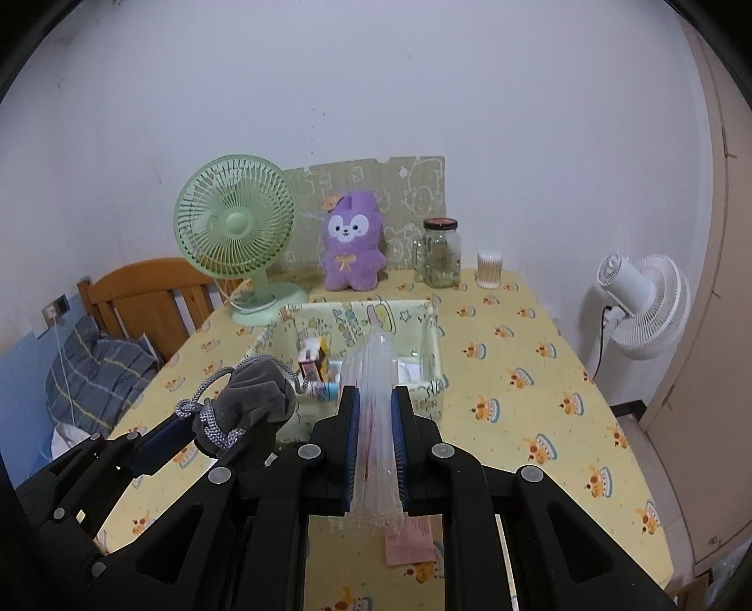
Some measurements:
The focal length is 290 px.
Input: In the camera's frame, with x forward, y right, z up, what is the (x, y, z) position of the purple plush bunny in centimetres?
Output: (60.0, -4.2, 13.1)
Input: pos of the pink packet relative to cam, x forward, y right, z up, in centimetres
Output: (18.6, 3.1, -18.6)
